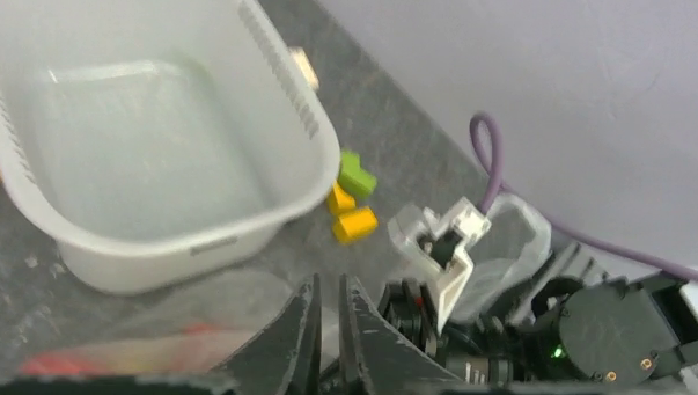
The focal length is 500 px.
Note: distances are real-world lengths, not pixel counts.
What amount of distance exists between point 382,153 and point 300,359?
2.218ft

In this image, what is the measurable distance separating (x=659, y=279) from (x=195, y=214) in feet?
1.469

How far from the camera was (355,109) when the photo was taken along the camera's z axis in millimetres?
782

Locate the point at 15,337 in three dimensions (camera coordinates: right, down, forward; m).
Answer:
(-0.295, 0.124, 0.427)

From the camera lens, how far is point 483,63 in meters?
0.782

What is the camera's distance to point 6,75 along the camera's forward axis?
0.488 m

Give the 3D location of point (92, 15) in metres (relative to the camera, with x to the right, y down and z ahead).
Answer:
(-0.284, -0.201, 0.555)

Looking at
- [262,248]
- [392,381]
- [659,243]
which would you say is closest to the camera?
[392,381]

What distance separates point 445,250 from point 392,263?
1.130 ft

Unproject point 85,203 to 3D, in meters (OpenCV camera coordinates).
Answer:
(-0.278, 0.006, 0.520)

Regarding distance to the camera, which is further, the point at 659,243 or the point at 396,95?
the point at 396,95

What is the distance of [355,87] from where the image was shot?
2.659 ft

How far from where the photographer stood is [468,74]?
80.5 centimetres

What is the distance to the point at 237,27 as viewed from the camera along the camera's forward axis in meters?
0.586

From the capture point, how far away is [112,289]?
18.13 inches

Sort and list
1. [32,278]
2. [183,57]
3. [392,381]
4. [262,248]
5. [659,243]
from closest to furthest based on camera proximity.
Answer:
1. [392,381]
2. [32,278]
3. [262,248]
4. [183,57]
5. [659,243]

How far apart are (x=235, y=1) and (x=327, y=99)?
0.739 ft

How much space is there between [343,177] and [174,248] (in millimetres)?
315

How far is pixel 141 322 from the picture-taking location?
0.478 meters

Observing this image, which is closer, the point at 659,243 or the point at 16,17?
the point at 16,17

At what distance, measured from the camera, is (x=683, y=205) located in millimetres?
682

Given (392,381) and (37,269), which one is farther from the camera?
(37,269)

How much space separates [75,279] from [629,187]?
2.334 ft
